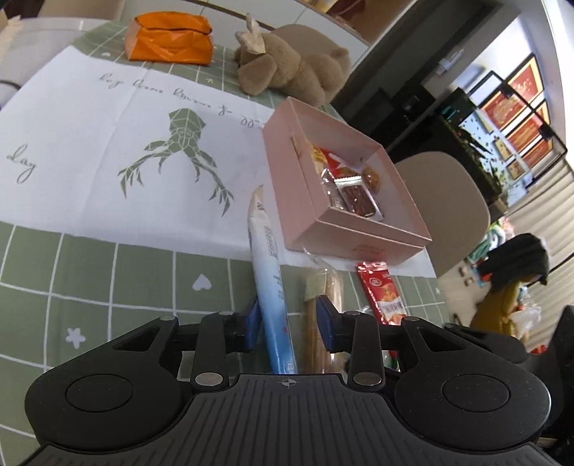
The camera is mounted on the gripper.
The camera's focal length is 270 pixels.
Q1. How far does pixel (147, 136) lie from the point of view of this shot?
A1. 9.5 inches

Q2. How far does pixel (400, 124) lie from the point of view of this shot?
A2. 79.3 inches

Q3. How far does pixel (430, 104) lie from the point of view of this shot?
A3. 72.8 inches

